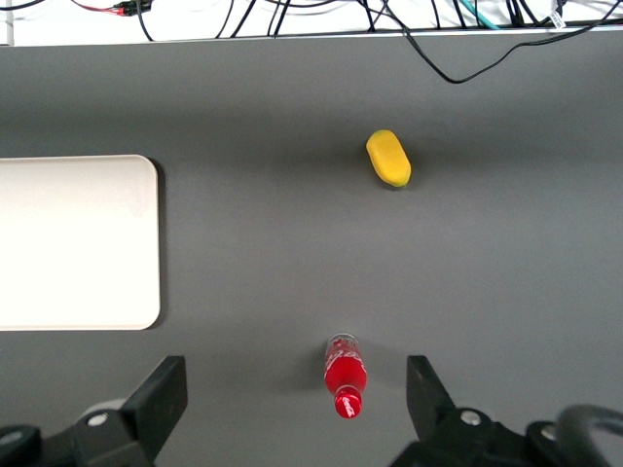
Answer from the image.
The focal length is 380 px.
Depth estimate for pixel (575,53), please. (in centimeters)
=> 55.4 centimeters
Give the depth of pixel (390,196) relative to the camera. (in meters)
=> 0.561 meters
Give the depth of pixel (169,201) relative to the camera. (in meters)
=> 0.571 meters
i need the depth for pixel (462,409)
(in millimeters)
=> 98 millimeters
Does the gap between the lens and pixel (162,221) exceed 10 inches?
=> yes
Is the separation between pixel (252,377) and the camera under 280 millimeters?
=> no
